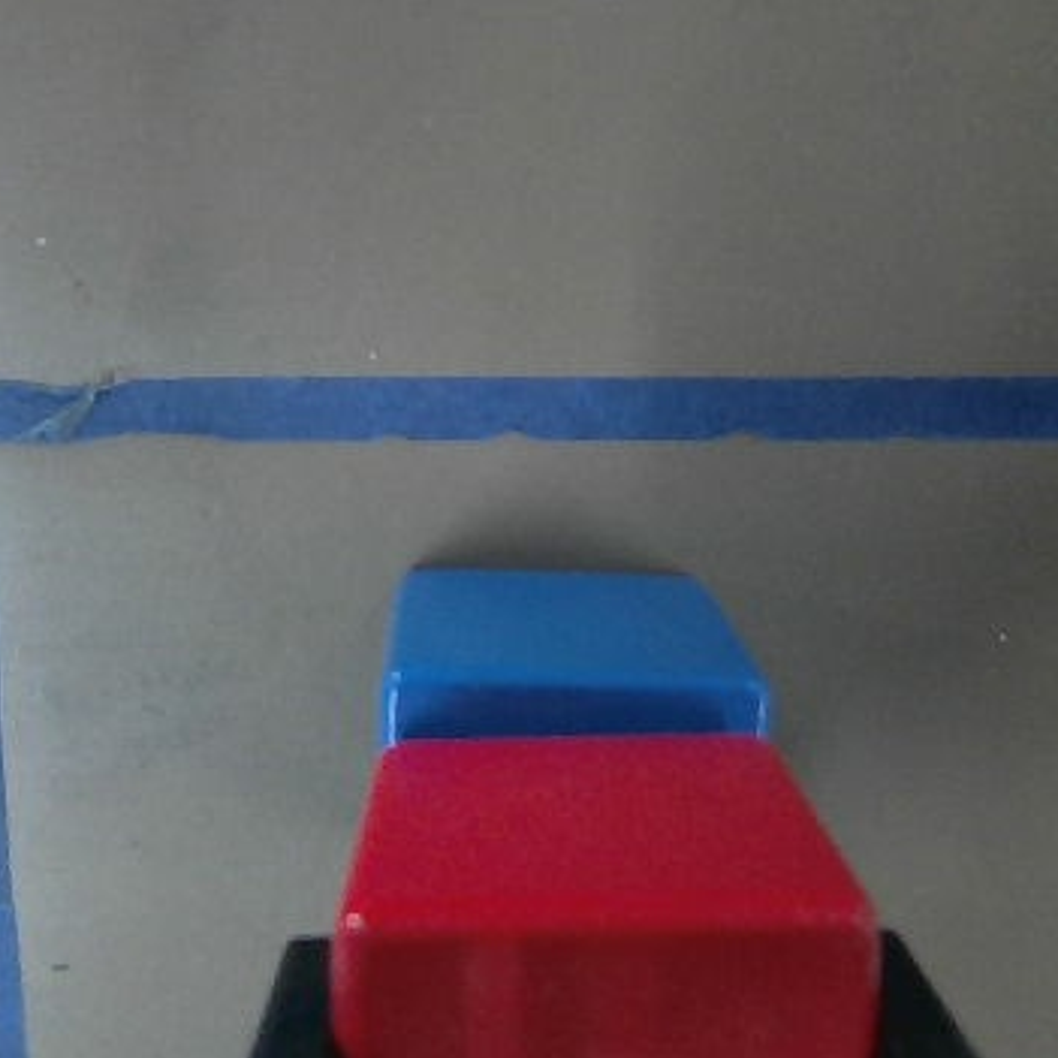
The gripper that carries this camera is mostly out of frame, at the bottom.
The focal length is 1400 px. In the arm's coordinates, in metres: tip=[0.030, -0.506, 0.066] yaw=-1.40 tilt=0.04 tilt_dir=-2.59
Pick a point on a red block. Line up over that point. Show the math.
Red block: pixel (610, 954)
Going straight down, the gripper lands at: (588, 1007)
Error right in the picture ≈ 0.000 m
Error up in the picture ≈ 0.019 m
Picture right, in the arm's axes = (cos(yaw), sin(yaw)) = (cos(-1.40), sin(-1.40)) = (0.170, -0.985)
Picture up, in the arm's axes = (-sin(yaw), cos(yaw)) = (0.985, 0.170)
Move = error right · picture right + error up · picture up = 0.000 · (0.170, -0.985) + 0.019 · (0.985, 0.170) = (0.019, 0.003) m
New position = tip + move = (0.030, -0.506) + (0.019, 0.003) = (0.049, -0.503) m
Length of the move = √(0.019² + 0.003²) = 0.019 m
Already lined up (within 0.02 m)? 0.019 < 0.02, so yes
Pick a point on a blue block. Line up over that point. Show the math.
Blue block: pixel (501, 652)
Going straight down, the gripper lands at: (588, 1007)
Error right in the picture ≈ -0.008 m
Error up in the picture ≈ 0.034 m
Picture right, in the arm's axes = (cos(yaw), sin(yaw)) = (cos(-1.40), sin(-1.40)) = (0.170, -0.985)
Picture up, in the arm's axes = (-sin(yaw), cos(yaw)) = (0.985, 0.170)
Move = error right · picture right + error up · picture up = -0.008 · (0.170, -0.985) + 0.034 · (0.985, 0.170) = (0.032, 0.014) m
New position = tip + move = (0.030, -0.506) + (0.032, 0.014) = (0.062, -0.492) m
Length of the move = √(0.032² + 0.014²) = 0.035 m
Already lined up (within 0.02 m)? 0.035 ≥ 0.02, so no
